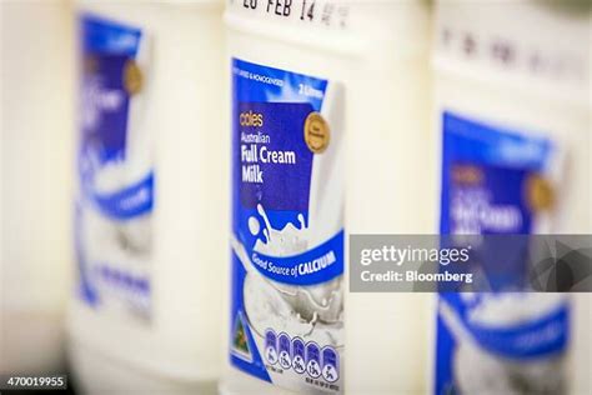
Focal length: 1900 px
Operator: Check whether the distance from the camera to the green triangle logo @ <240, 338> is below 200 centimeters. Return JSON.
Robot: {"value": true}
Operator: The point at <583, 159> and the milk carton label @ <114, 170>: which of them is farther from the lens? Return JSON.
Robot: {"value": "milk carton label @ <114, 170>"}
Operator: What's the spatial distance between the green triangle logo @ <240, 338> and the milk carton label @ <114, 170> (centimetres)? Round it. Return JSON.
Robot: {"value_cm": 12}
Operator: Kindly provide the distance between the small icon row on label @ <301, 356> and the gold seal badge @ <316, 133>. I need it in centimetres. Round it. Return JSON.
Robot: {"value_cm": 10}
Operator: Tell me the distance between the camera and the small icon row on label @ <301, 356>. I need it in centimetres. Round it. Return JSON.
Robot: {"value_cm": 87}
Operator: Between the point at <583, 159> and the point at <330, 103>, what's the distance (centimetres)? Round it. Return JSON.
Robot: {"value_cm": 13}
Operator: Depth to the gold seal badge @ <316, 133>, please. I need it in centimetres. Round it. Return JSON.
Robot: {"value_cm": 85}
